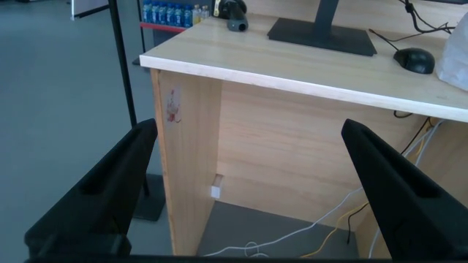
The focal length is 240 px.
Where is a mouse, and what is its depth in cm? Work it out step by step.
Pixel: (414, 58)
Edge pixels: (396, 53), (435, 66)
Apparent size = √((435 - 396)² + (66 - 53)²) = 41 px
Actual size ≈ 7.3 cm
Depth = focal length · actual size / apparent size = 240 · 7.3 / 41 = 42.7 cm
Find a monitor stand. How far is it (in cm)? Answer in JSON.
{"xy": [320, 35], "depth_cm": 54.2}
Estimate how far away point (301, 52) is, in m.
0.461
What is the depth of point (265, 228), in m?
1.156
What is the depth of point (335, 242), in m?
1.118
